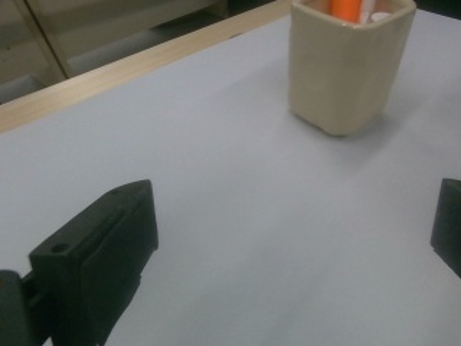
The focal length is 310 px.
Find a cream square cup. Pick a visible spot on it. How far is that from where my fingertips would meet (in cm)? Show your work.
Where the fingertips would meet: pixel (290, 194), depth: about 11.4 cm
Cream square cup: pixel (345, 54), depth: about 23.4 cm
Forward = object depth - fingertip depth = 23.4 - 11.4 = 12.0 cm
Right of the fingertips: about 5.1 cm
Down from the fingertips: about -9.7 cm
Total distance = sqrt(forward^2 + right^2 + down^2) = sqrt(12.0^2 + 5.1^2 + (-9.7)^2) = 16.3 cm
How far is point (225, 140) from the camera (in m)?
0.300
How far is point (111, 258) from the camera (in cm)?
7.0
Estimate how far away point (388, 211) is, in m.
0.243
